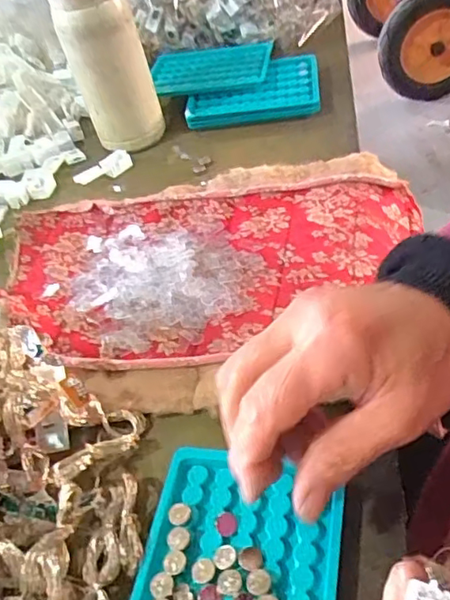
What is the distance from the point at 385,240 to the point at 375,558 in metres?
0.226

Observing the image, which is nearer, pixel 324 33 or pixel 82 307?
pixel 82 307

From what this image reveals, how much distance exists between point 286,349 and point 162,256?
0.704 ft

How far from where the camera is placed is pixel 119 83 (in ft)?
1.713

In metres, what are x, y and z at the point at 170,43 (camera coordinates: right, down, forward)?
(-0.060, -0.288, 0.657)

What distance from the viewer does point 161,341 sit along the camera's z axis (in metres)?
0.385

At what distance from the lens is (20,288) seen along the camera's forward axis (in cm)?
45.0

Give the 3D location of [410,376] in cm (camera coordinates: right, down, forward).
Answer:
(7.6, 3.2, 22.8)

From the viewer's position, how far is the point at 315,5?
0.647 m

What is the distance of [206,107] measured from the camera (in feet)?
1.897

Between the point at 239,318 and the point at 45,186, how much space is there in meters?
0.269

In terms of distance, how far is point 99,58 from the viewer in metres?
0.499

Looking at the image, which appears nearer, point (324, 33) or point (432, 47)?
point (324, 33)

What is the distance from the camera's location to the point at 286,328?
24.7cm

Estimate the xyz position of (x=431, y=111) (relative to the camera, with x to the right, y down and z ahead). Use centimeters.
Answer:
(64.6, -58.6, 176.6)

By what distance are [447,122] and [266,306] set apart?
1543 millimetres

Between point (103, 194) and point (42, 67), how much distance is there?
0.240m

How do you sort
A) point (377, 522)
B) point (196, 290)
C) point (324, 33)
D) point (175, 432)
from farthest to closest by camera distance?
point (324, 33), point (196, 290), point (175, 432), point (377, 522)

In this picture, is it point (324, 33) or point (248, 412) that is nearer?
point (248, 412)

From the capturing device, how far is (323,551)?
27.1 centimetres

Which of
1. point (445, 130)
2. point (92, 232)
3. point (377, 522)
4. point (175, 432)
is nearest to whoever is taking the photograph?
point (377, 522)

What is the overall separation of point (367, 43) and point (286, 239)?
6.499 feet

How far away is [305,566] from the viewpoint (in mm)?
265
